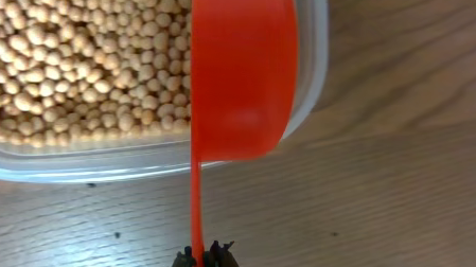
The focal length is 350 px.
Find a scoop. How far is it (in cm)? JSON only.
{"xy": [244, 21], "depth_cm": 9.0}
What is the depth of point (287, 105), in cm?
9.7
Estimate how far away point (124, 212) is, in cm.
21.6
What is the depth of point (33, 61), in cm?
14.9
